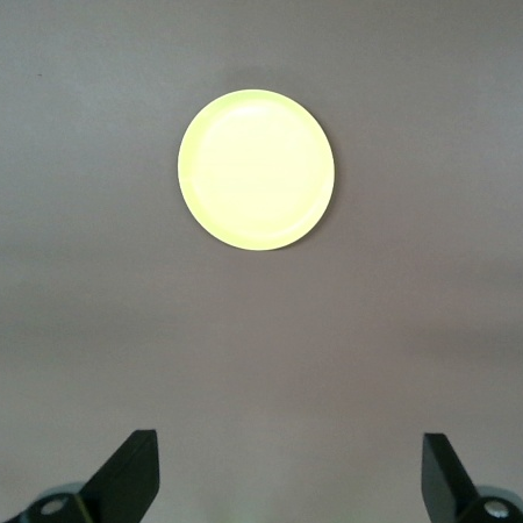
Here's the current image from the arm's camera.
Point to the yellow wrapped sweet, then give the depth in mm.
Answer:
not found
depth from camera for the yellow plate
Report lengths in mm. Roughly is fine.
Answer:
roughly 541 millimetres
